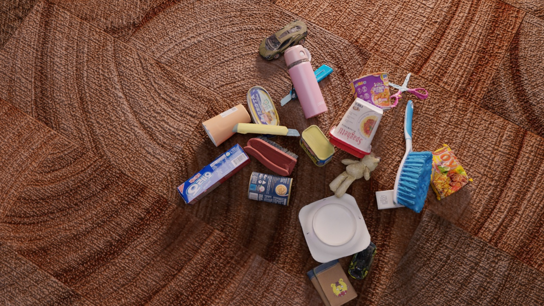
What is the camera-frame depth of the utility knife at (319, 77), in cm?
112.7
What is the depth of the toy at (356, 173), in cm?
104.8
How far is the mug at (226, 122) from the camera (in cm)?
108.8
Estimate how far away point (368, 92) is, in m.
1.02
